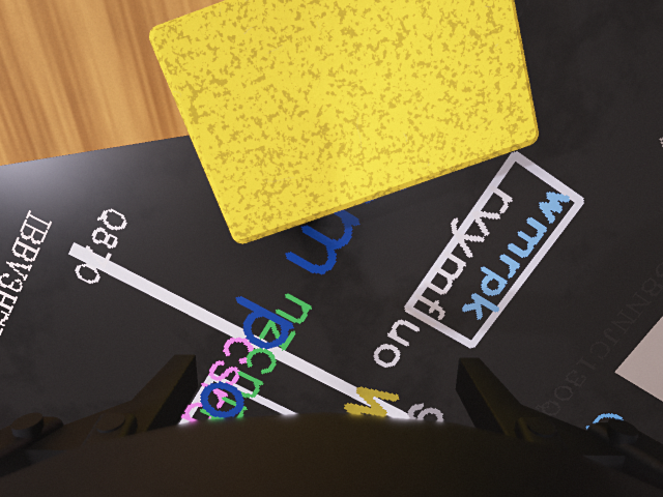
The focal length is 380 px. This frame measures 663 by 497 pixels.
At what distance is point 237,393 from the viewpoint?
0.184m

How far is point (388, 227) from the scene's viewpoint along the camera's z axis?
16.7cm

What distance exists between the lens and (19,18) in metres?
0.140

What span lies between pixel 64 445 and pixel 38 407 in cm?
14.9

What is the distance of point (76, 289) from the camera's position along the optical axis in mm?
167

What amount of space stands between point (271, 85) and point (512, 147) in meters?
0.077

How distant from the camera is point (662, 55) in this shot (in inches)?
6.10

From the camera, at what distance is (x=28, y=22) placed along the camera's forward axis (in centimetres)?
14.0

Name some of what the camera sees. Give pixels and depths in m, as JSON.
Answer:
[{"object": "sponge", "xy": [342, 98], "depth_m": 0.115}]

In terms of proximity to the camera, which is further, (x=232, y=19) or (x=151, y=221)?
(x=151, y=221)

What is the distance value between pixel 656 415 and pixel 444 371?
4.64 inches

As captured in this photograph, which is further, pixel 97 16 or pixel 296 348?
pixel 296 348

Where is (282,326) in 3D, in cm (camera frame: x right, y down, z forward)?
(-2.3, 3.6, 17.6)

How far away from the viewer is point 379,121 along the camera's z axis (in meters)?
0.117

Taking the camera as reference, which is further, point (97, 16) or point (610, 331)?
point (610, 331)

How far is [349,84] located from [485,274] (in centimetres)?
10.8

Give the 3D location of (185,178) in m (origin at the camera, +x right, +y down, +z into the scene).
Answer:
(-0.060, -0.029, 0.157)

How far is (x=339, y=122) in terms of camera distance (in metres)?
0.117
